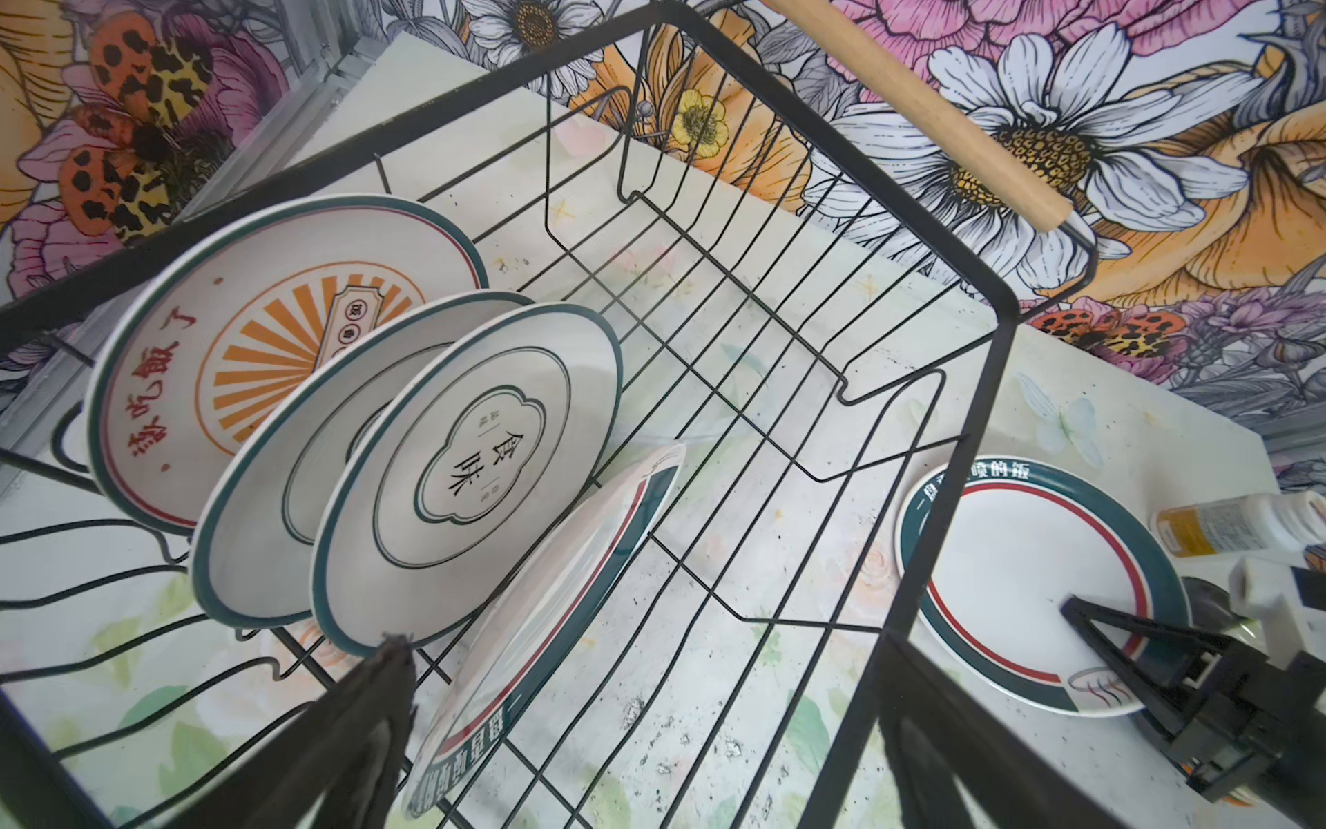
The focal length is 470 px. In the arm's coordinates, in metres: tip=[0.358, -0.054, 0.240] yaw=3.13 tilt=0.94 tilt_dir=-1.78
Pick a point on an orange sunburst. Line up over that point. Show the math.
Orange sunburst: at (272, 344)
Spot straight below the gripper: (545, 648)
Offset right in the image ≈ -0.135 m
Offset up in the image ≈ 0.112 m
Image right, in the arm's axes = (cos(yaw), sin(yaw)) = (cos(3.13), sin(3.13)) = (-1.000, 0.012)
Image up, in the arm's axes = (-sin(yaw), cos(yaw)) = (-0.012, -1.000)
Move = offset right × image right + offset up × image up = -0.135 × (-1.000, 0.012) + 0.112 × (-0.012, -1.000) = (0.134, -0.114) m
Goal = tip + move = (0.358, -0.054) + (0.134, -0.114) = (0.492, -0.168) m
Length of the move = √(0.134² + (-0.114)²) = 0.176 m
Lined up to begin with (within 0.02 m)? 0.176 ≥ 0.02, so no
